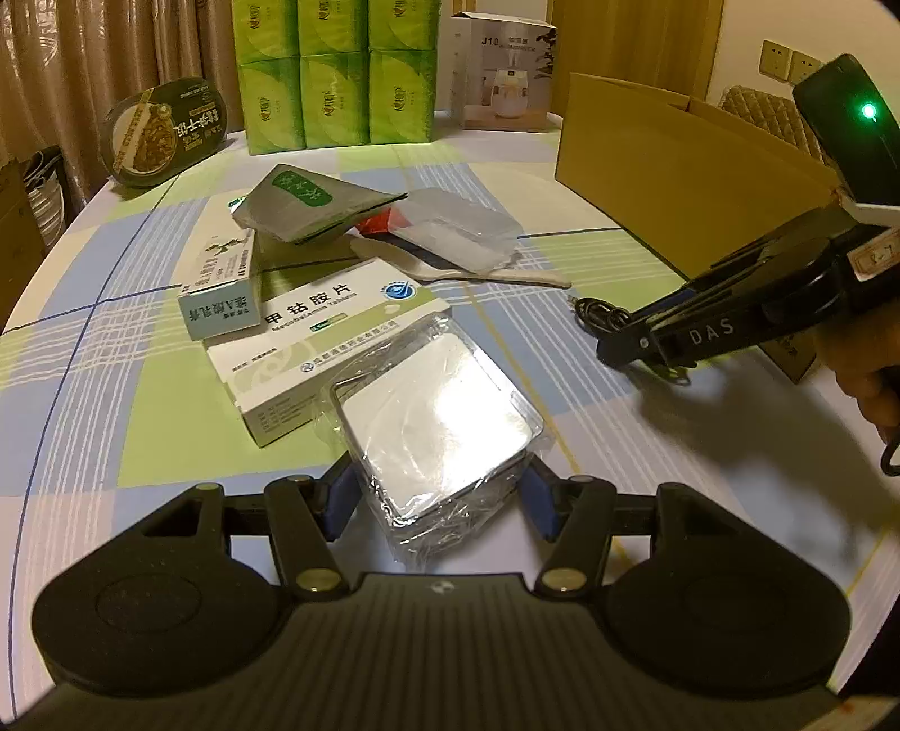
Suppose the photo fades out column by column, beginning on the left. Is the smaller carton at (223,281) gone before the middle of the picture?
yes
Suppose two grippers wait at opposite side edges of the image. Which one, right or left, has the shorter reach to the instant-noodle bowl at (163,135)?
left
